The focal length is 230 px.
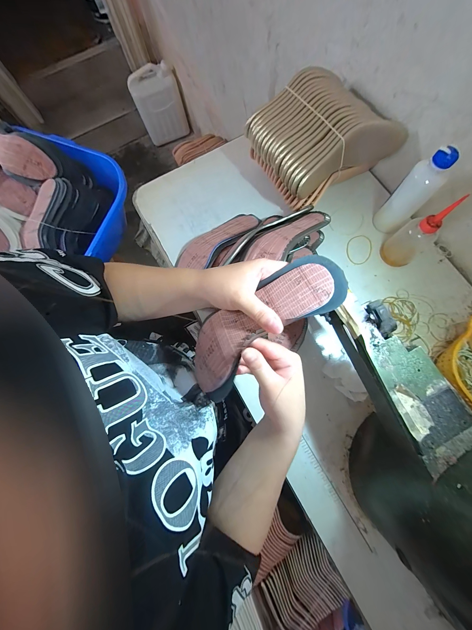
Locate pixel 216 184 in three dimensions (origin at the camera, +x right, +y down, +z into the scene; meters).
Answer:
(-0.047, -0.324, 0.583)

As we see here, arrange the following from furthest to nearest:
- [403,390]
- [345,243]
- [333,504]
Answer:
[345,243] > [333,504] > [403,390]

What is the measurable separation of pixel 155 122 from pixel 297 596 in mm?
2295

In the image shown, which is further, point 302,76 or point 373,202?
point 373,202

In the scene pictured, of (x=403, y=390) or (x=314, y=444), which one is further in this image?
(x=314, y=444)

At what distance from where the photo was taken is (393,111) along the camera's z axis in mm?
428

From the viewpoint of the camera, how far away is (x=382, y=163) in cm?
53.1

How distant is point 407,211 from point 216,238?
37.5 centimetres

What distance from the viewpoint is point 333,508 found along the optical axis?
1.303 feet

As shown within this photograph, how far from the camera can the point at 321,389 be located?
44.1cm

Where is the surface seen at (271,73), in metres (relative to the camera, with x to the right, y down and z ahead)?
(0.103, -0.679, 0.656)

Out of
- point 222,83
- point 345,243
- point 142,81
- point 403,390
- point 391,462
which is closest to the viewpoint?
point 403,390

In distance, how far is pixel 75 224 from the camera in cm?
61.5

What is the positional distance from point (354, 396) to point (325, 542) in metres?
0.247

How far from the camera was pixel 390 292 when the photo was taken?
0.464 meters

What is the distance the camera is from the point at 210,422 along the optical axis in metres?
0.313

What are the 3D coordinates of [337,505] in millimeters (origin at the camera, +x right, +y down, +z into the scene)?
(180, 334, 397)

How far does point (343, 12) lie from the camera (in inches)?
16.09

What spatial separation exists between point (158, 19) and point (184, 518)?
1852 millimetres

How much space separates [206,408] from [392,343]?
10.18 inches

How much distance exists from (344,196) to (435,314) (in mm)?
318

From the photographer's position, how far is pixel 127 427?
0.794ft

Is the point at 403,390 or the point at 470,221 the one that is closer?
the point at 403,390
